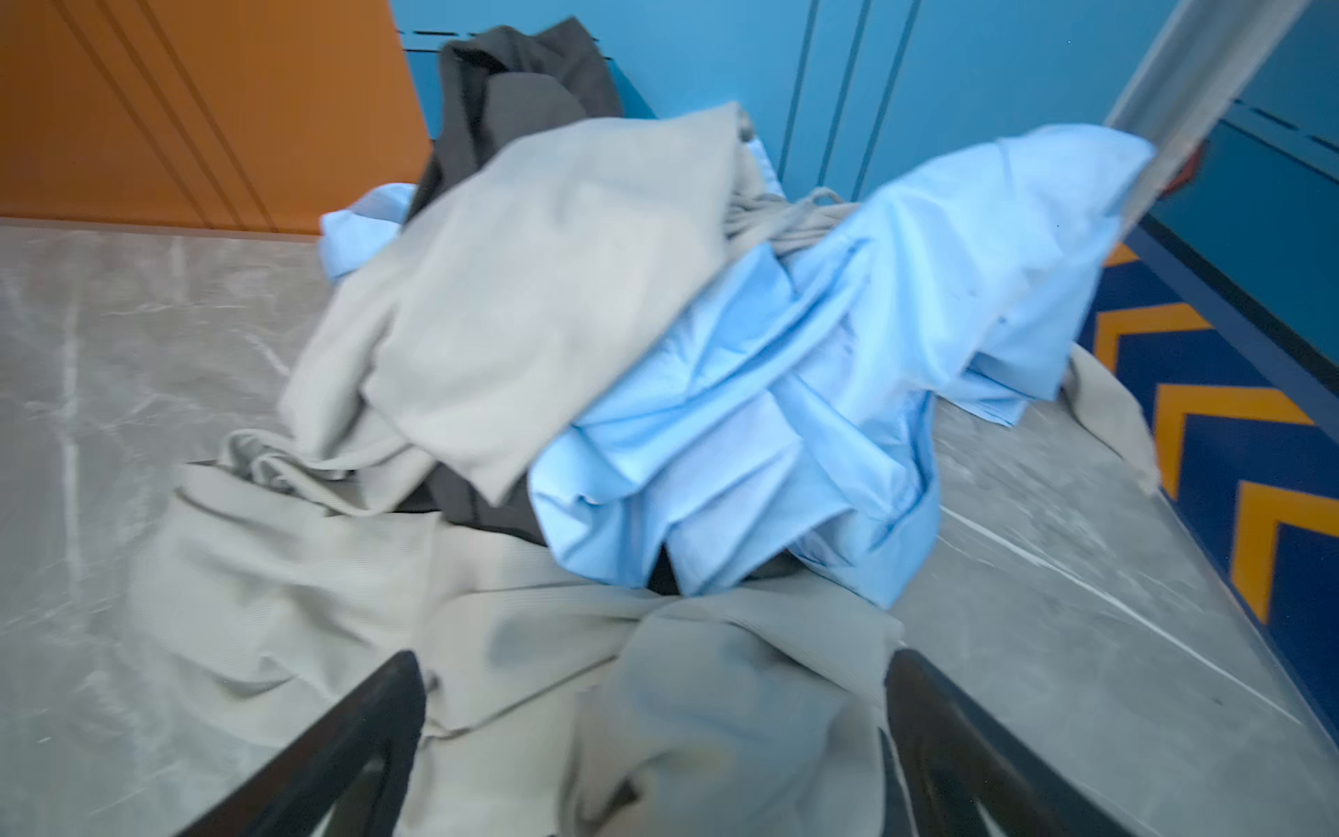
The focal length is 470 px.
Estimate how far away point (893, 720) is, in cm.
9.2
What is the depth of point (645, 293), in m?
0.19
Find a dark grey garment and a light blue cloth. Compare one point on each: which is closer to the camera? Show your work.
Dark grey garment: at (523, 85), depth: about 28.7 cm
Light blue cloth: at (755, 446), depth: about 18.9 cm
Comparison: 18.9 < 28.7
Closer: light blue cloth
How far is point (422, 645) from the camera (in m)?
0.16
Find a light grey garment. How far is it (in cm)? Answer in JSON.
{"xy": [1109, 411], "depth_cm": 31.7}
